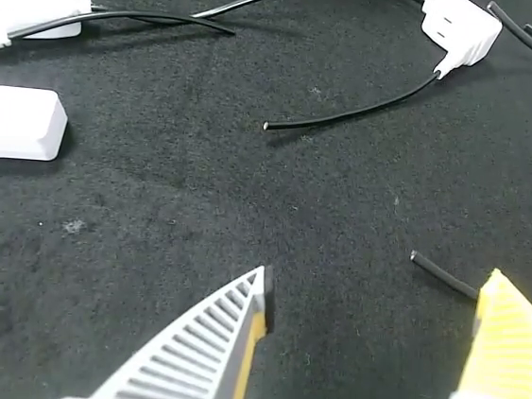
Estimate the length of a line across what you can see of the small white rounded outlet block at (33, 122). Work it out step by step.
True size ≈ 3.4 cm
Edges: (33, 89), (33, 159)
Size in the image = 159 - 89 = 70 px
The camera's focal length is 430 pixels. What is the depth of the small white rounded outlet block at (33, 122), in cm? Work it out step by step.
Depth = focal length * true size / size in the image = 430 * 3.4 / 70 = 20.9 cm
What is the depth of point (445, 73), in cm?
28.2
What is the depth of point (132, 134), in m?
0.22
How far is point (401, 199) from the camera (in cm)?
23.2
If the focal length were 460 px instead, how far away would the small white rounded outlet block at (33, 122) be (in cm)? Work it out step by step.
Depth = focal length * true size / size in the image = 460 * 3.4 / 70 = 22.3 cm
